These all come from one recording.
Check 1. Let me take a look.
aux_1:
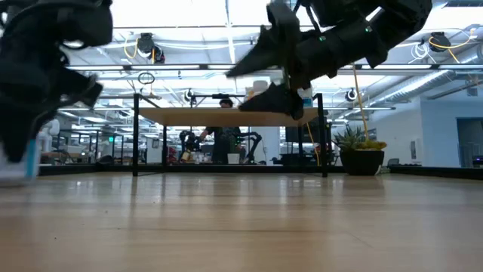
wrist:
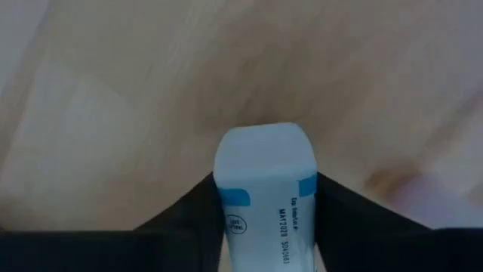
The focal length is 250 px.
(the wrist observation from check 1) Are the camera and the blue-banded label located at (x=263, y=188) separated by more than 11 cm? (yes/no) No.
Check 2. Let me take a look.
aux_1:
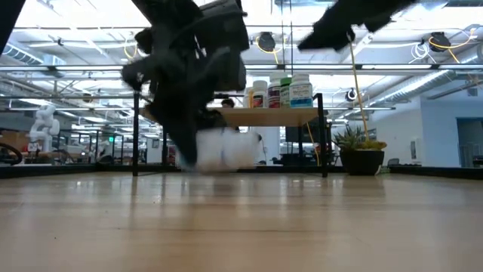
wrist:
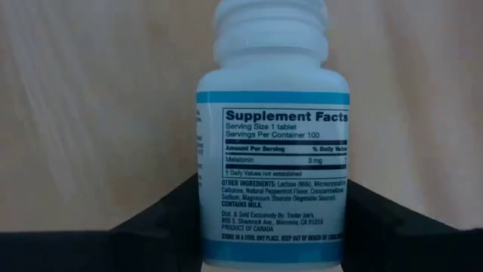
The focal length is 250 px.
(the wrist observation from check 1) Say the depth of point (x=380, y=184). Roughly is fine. It's 13 cm away.
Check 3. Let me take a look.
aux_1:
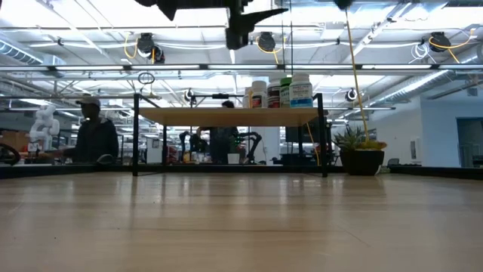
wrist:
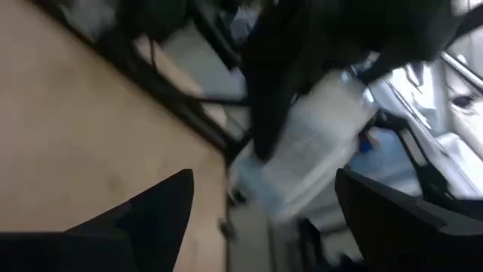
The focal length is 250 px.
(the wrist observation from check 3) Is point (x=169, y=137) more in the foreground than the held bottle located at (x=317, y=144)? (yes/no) No.
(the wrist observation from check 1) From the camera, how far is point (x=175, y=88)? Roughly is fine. 11 cm.
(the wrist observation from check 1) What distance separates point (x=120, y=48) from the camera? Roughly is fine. 11 cm or so.
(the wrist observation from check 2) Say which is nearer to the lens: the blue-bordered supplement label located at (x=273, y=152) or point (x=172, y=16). Should be the blue-bordered supplement label located at (x=273, y=152).
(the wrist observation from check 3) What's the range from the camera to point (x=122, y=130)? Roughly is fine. The camera is 41 cm from point (x=122, y=130).
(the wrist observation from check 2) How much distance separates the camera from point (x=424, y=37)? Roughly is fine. Estimated at 14 cm.
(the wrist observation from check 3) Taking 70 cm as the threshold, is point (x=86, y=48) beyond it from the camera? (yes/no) No.
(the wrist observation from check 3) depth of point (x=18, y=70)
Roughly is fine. Roughly 31 cm from the viewpoint.
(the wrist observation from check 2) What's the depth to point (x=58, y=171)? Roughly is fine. Roughly 11 cm from the viewpoint.
